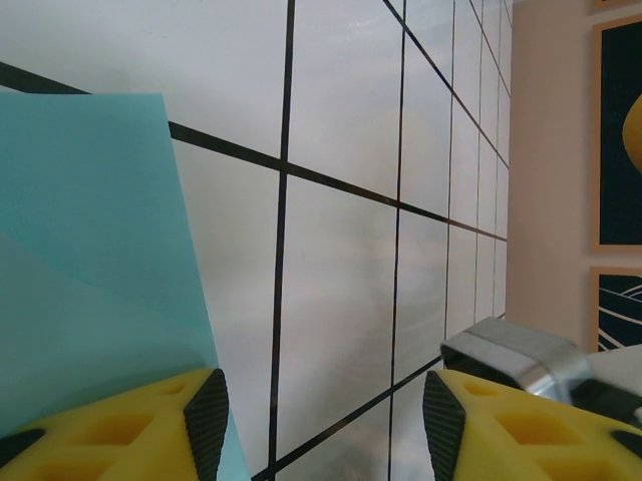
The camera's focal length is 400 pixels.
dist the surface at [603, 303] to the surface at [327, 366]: 21.1 in
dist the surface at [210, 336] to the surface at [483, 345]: 3.3 in
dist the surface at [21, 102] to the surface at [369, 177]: 5.5 in
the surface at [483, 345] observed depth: 5.0 in
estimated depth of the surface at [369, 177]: 7.3 in
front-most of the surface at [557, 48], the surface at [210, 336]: the surface at [210, 336]
